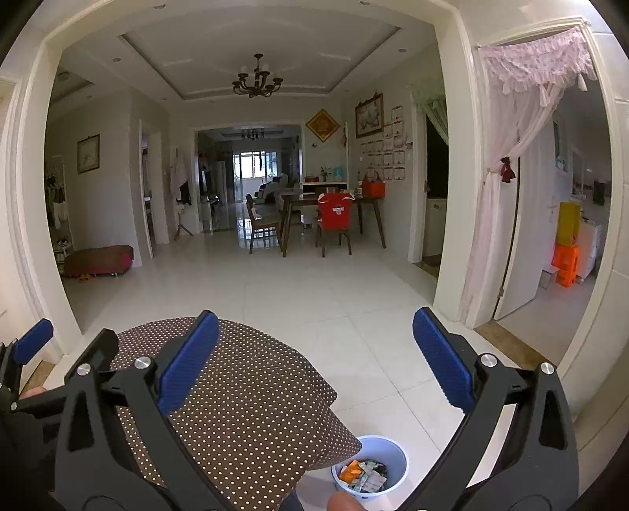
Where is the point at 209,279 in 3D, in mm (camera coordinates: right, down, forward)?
(-1172, 372, 2510)

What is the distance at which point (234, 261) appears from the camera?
10.015 feet

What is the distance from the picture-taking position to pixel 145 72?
2.008m

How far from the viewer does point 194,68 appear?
2.518 meters

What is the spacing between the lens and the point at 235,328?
0.540 m

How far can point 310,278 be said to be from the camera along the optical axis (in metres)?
2.544

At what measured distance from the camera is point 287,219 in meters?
3.300

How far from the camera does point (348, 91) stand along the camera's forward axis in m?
3.830

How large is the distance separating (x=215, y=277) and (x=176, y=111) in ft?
11.990

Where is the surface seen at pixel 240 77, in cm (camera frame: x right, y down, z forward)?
(-92.9, -211.7, 241.1)

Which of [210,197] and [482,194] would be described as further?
[210,197]

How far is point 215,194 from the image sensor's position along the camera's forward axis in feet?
16.721

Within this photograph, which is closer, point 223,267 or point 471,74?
point 471,74

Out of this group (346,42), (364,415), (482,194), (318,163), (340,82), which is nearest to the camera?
(364,415)

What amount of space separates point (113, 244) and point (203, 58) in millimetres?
2896

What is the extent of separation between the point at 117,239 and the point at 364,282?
11.080 feet

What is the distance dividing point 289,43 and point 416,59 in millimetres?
1574
